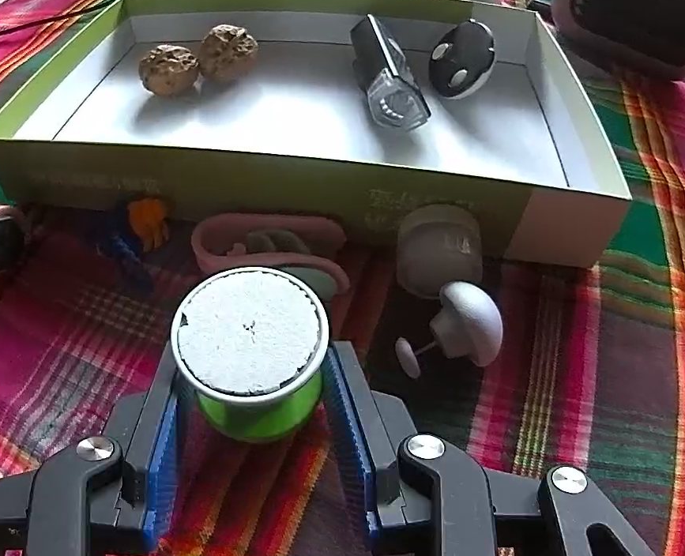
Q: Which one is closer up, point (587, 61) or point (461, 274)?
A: Point (461, 274) is nearer.
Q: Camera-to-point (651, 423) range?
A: I'd estimate 13.1 centimetres.
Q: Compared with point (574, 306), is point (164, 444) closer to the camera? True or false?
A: true
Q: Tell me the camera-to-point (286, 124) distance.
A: Approximately 20.5 centimetres.
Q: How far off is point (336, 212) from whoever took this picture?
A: Roughly 15.6 centimetres from the viewpoint.
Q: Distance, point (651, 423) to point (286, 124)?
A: It comes to 18.7 centimetres.
